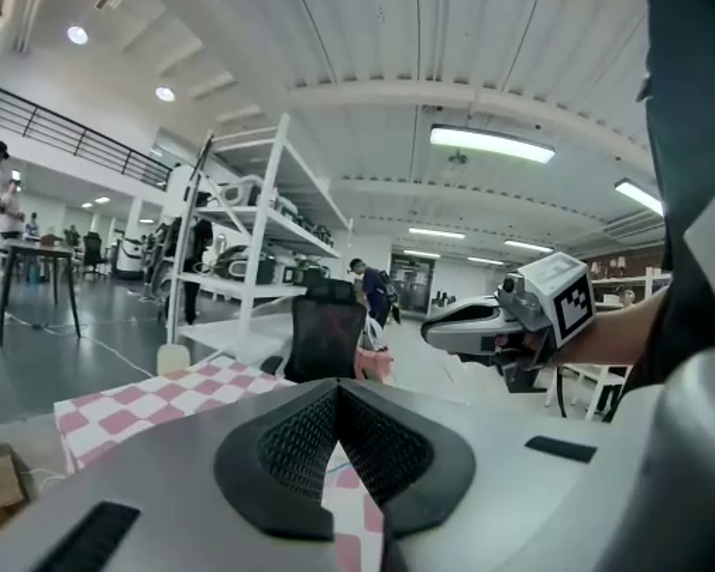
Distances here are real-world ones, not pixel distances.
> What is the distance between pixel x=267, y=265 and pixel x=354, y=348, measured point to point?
roughly 0.82 meters
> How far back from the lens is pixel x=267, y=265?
roughly 1.32 meters
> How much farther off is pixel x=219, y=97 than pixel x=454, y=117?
roughly 2.04 meters
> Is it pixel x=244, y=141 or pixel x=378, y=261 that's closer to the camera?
pixel x=244, y=141
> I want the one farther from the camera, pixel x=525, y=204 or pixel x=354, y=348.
pixel x=525, y=204
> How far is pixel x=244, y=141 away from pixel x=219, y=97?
roughly 5.70 meters
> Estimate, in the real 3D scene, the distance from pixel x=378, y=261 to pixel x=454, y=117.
roughly 3.52 meters
